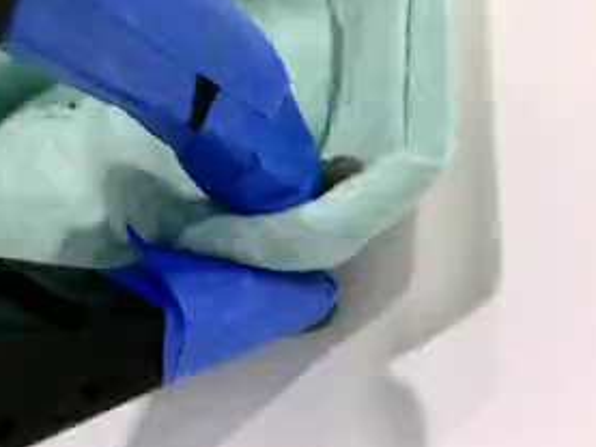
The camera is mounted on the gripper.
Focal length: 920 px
### Is the spot at (405, 293) less than 30 centimeters out from the lens?
yes

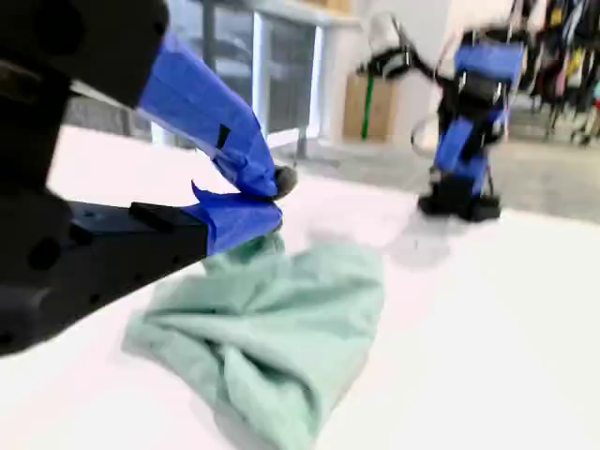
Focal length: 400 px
### Is the spot at (414, 430) less than 10 centimeters out from the lens?
no

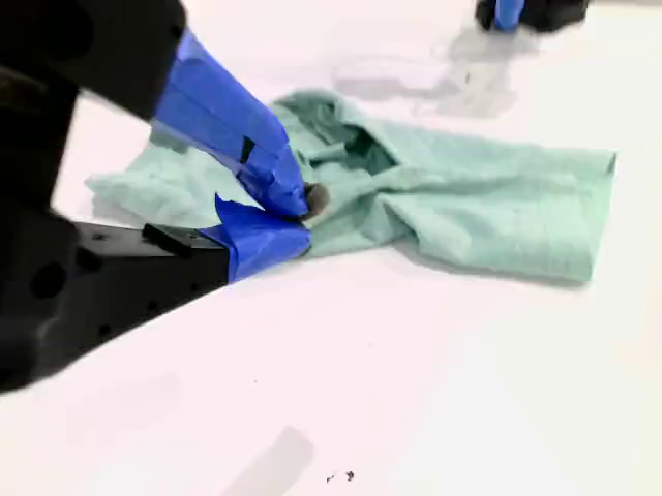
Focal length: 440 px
### Is the spot at (288, 48) less than 10 centimeters out from the lens?
no

